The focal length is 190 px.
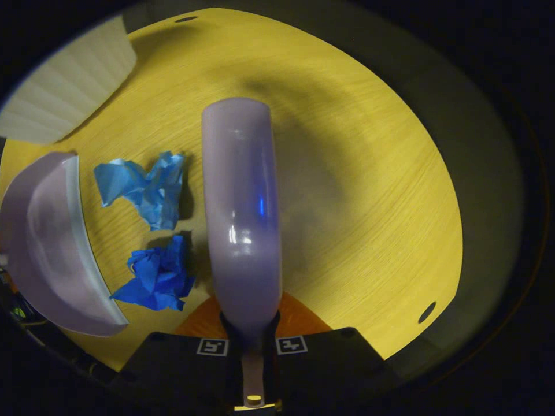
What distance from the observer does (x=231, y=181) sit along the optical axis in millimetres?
83

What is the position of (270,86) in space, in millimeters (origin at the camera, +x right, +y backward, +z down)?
(0, -140, -131)

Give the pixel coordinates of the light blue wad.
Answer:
(145, 187)

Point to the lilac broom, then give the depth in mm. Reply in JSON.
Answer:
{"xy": [240, 219], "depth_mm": 85}

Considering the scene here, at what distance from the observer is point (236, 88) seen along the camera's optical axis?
133 millimetres

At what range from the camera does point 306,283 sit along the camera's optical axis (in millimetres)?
147

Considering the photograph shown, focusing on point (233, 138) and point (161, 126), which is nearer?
point (233, 138)

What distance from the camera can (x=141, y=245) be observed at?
117mm

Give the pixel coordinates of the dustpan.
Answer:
(44, 243)

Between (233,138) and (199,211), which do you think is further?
(199,211)

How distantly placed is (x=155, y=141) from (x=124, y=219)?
0.079m

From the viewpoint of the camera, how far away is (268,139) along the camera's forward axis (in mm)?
92

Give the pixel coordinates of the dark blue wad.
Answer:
(158, 276)

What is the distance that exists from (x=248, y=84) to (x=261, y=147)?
0.109 m

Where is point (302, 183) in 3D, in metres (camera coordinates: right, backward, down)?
(0.020, -0.145, -0.022)

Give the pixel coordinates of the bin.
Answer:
[70,86]

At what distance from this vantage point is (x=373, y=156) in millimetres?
162

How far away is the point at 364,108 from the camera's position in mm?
162

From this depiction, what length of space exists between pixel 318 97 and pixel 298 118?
0.043 meters

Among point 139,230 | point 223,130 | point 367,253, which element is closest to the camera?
point 223,130

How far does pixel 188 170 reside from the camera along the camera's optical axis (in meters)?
0.126

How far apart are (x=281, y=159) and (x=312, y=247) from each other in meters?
0.084
